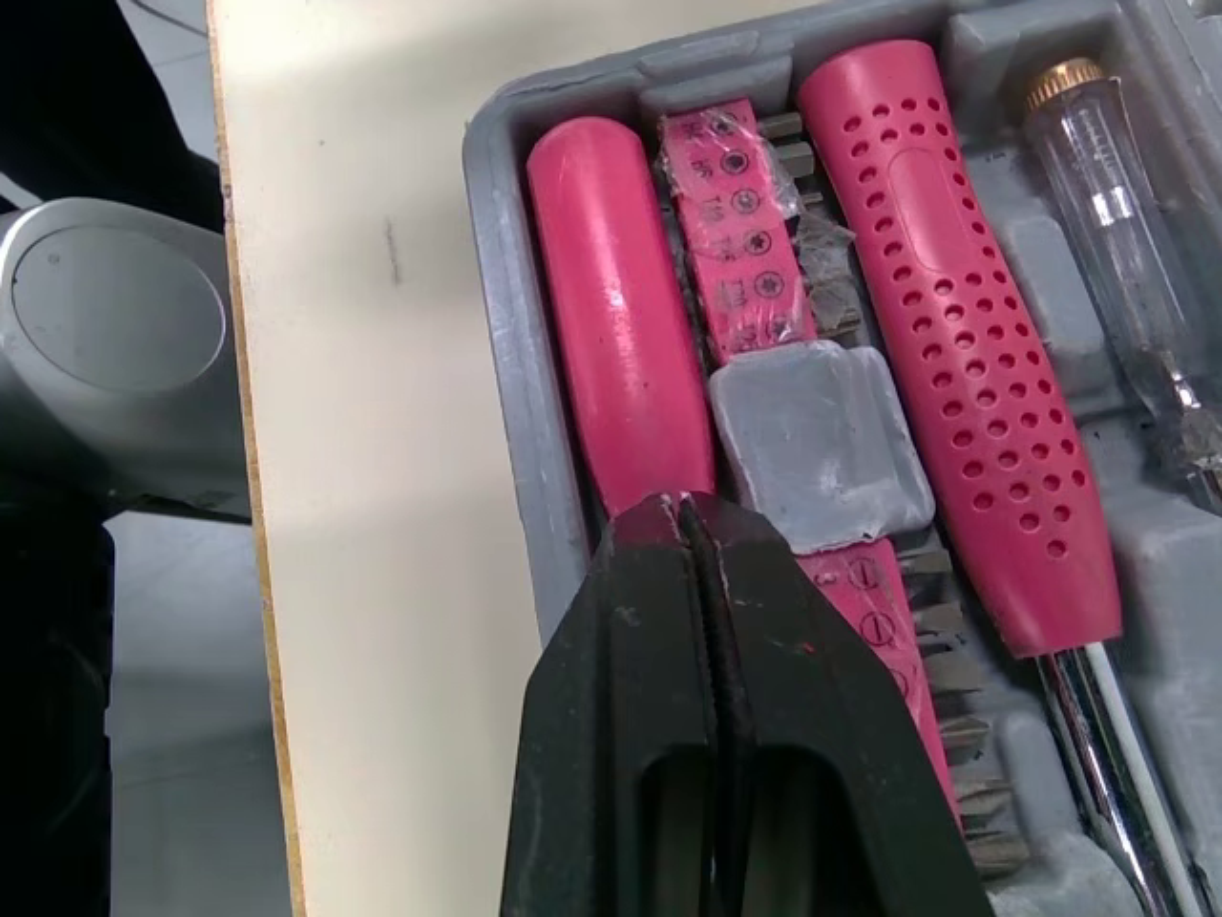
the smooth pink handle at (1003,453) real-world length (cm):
9.4
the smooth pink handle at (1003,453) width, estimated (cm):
2.0
